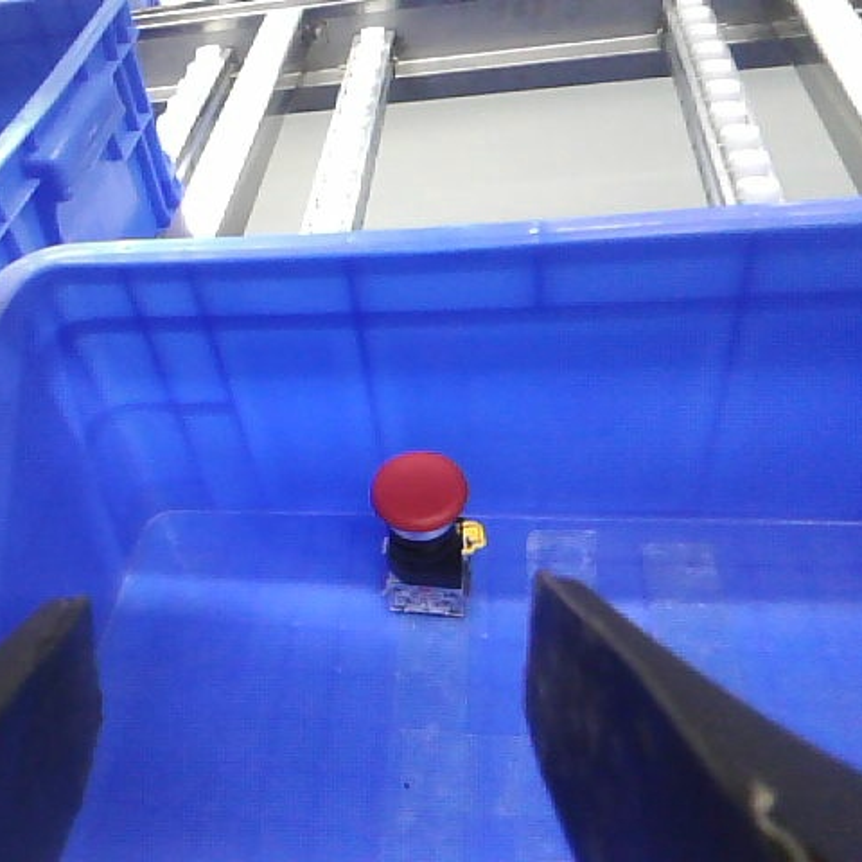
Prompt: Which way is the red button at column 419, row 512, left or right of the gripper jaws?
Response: Right, no doubt.

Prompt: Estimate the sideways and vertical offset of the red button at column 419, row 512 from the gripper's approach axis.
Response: It's 0.045 m right and 0.081 m down.

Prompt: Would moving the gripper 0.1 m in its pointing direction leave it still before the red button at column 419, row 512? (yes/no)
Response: yes

